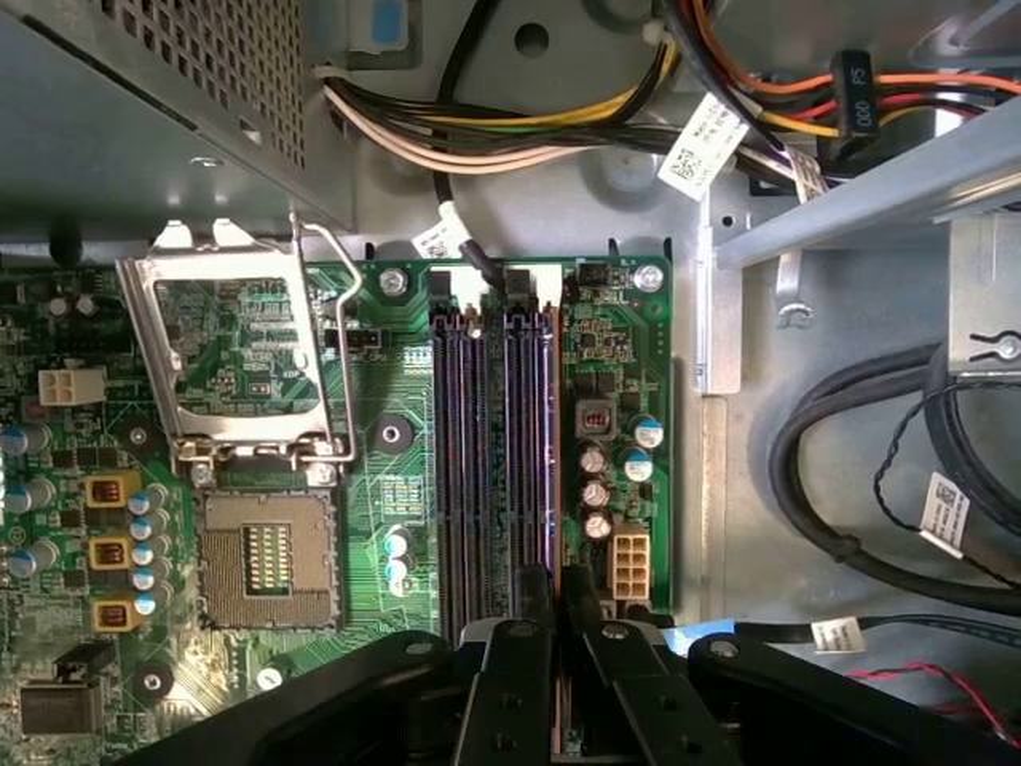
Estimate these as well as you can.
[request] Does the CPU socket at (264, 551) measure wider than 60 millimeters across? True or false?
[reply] False.
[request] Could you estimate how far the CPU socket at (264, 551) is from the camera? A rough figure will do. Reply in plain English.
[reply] I'd estimate 185 millimeters.
